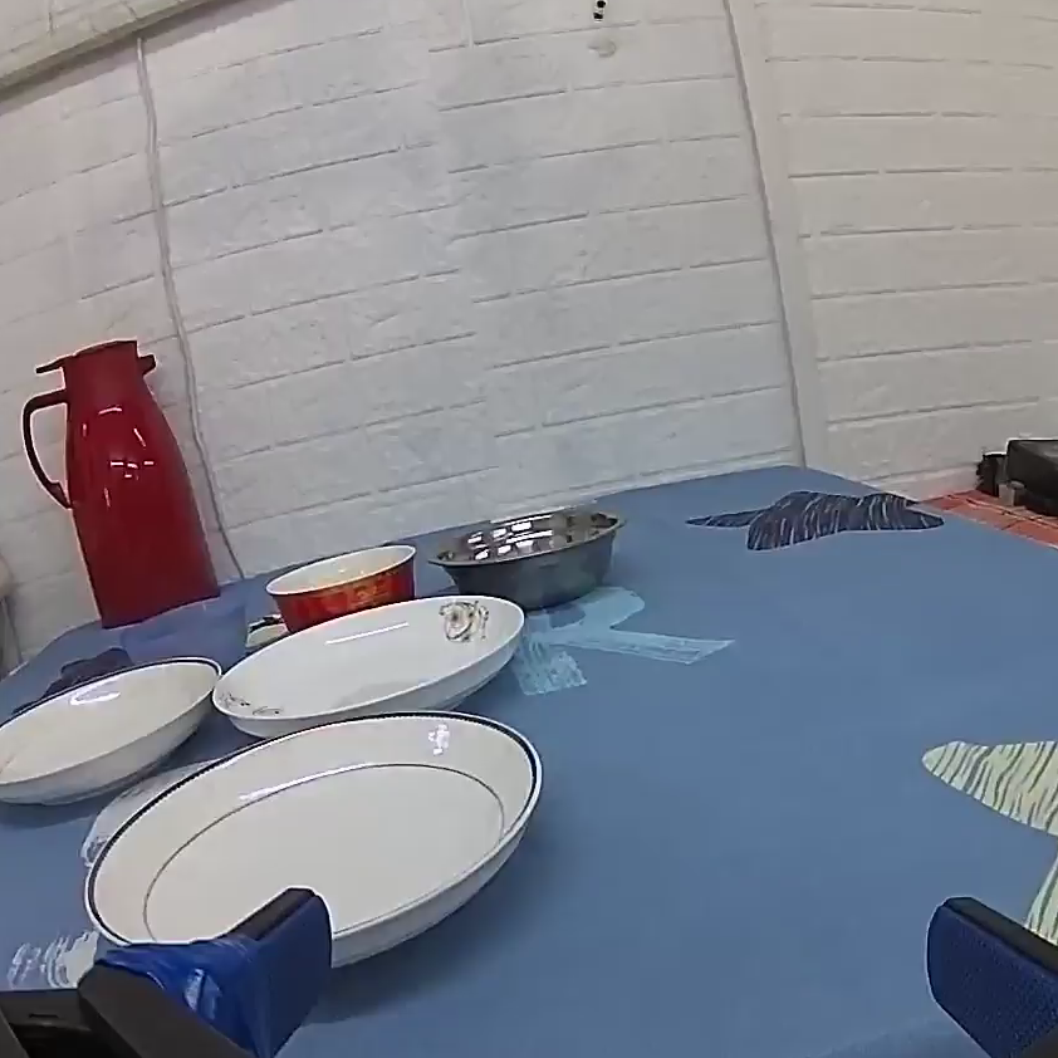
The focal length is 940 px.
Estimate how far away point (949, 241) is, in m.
1.04
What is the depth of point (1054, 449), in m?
1.02
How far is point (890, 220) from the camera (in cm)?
101.6
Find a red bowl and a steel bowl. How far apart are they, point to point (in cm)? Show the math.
Red bowl: pixel (308, 597), depth ≈ 57.9 cm
Steel bowl: pixel (552, 557), depth ≈ 60.8 cm
Gap in the image plane ≈ 15.9 cm
Depth gap = 60.8 - 57.9 = 2.9 cm
Total distance = sqrt(gap in the image plane^2 + depth gap^2) = sqrt(15.9^2 + 2.9^2) = 16.2 cm
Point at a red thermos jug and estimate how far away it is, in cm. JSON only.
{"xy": [133, 507], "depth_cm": 84.4}
